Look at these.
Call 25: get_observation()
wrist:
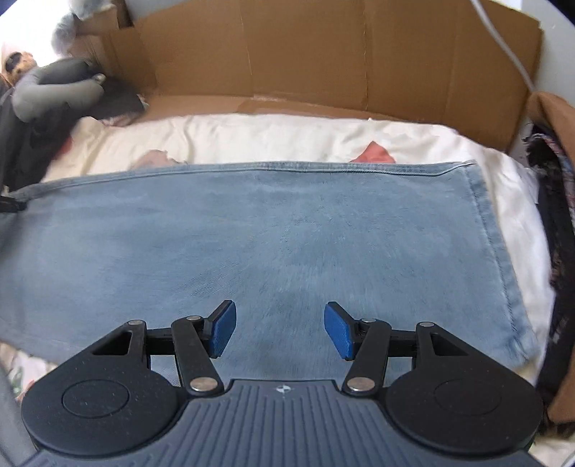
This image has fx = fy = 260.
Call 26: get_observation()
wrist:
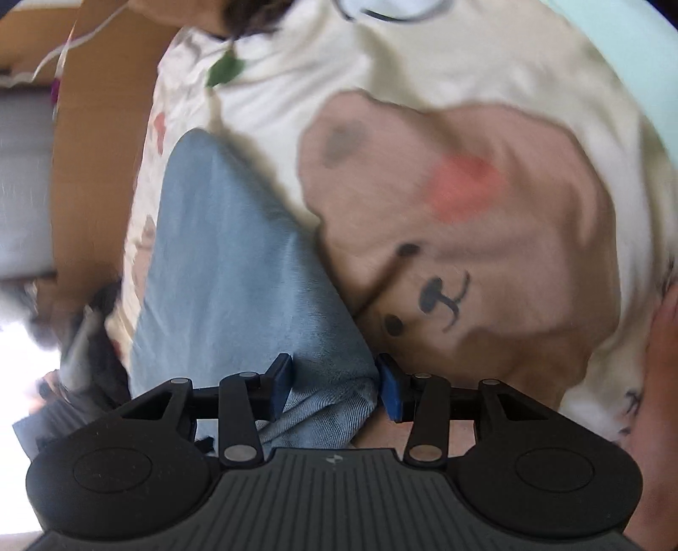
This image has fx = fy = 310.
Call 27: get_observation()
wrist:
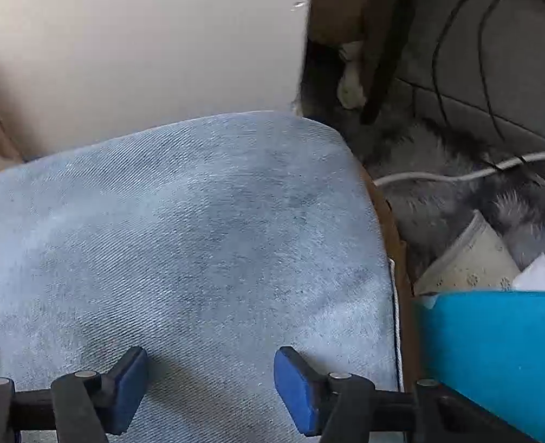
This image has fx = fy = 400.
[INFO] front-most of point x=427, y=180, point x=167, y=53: Point x=167, y=53
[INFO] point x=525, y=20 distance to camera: 289 mm
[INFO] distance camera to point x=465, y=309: 170 mm
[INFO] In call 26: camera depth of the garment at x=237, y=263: 182 mm
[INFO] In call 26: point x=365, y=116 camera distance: 139 mm
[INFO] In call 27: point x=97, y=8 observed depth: 175 mm
